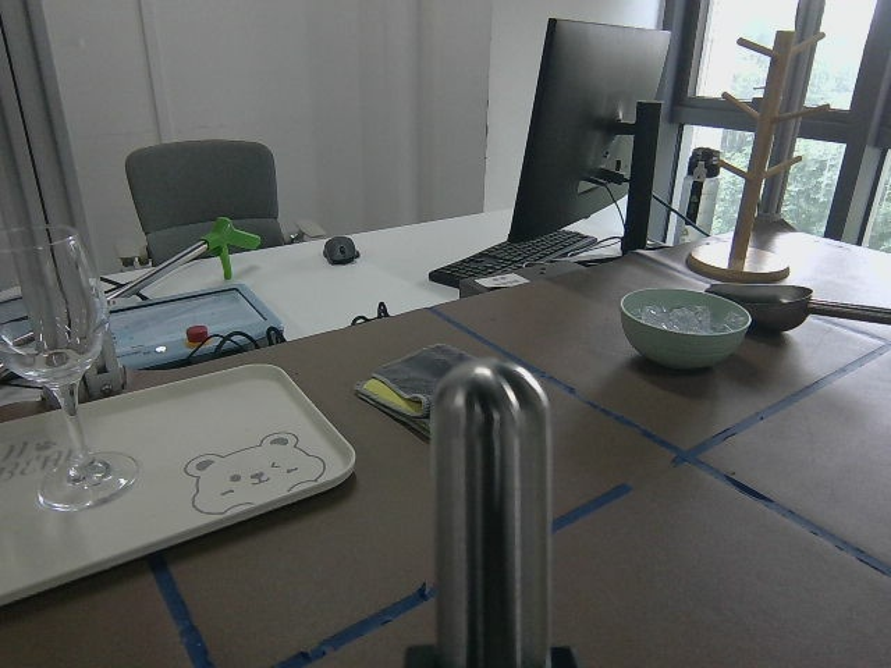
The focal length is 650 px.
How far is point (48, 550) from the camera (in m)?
0.433
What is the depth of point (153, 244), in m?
2.007
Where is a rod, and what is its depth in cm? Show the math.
Location: (490, 515)
Endpoints: (436, 514), (549, 514)
Apparent size = 549 - 436 = 113 px
Physical size ≈ 1.9 cm
Depth = focal length · physical size / apparent size = 650 · 1.9 / 113 = 10.9 cm
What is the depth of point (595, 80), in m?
1.013
